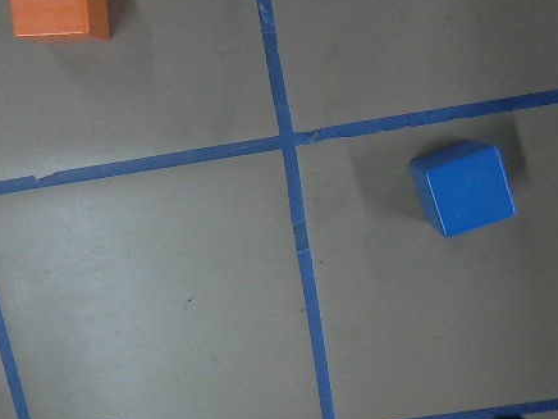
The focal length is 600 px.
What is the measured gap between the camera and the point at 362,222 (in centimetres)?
44.7

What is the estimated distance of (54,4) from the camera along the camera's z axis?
0.37 meters

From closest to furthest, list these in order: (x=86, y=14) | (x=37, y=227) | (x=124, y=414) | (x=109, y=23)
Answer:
(x=86, y=14) → (x=109, y=23) → (x=37, y=227) → (x=124, y=414)

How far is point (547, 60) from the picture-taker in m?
0.43

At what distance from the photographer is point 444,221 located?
395 mm

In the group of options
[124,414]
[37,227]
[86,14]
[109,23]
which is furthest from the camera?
[124,414]

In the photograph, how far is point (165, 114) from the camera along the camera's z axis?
432 mm

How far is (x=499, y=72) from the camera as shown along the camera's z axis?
0.43 meters

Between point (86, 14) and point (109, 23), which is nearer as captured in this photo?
point (86, 14)

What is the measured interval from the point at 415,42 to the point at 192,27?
157mm

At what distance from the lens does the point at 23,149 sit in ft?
1.43

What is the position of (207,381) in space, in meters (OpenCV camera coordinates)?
(-0.057, 0.137, 0.471)

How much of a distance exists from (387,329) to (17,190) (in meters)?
0.30

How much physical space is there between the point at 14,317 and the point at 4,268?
40mm

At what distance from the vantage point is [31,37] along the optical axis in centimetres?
38.4

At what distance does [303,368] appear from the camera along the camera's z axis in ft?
1.54

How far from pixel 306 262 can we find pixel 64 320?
0.640ft

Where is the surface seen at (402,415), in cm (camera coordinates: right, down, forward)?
(9.9, 16.5, 47.7)

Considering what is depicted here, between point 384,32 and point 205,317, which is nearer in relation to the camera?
point 384,32

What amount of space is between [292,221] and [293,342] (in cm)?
9.7

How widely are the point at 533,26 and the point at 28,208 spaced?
38.8 centimetres

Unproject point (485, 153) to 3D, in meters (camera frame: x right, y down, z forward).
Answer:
(0.133, -0.036, 0.387)

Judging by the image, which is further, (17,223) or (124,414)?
(124,414)
